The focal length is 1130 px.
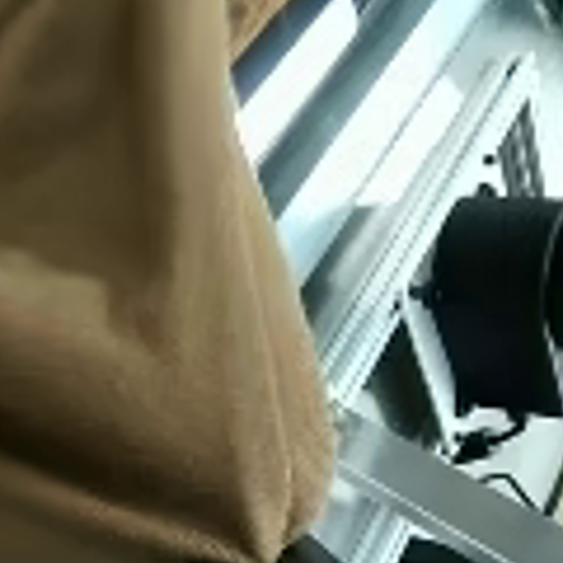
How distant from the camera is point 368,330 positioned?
642 millimetres

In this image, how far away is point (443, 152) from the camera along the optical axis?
28.83 inches

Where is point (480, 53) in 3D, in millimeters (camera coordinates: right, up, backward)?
(133, 151, -772)

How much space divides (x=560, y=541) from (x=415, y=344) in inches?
8.16

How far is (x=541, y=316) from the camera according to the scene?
66.3cm

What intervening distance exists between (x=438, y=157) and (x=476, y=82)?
7.6cm

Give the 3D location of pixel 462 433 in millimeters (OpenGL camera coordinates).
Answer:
(123, -104, -762)

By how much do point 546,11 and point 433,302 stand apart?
293mm

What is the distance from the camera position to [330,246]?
2.058 ft

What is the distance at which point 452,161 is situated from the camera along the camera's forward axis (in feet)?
2.41

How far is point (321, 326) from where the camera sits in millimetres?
621

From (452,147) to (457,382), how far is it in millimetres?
152

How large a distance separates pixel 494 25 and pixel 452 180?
13.4cm

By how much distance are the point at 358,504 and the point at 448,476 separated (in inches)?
5.94

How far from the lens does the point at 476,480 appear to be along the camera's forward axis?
1.760ft

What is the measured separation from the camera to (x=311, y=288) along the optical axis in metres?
0.61

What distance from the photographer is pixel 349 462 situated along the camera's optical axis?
1.839ft

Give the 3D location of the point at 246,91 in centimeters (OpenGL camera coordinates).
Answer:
(-1.7, 9.2, -55.6)
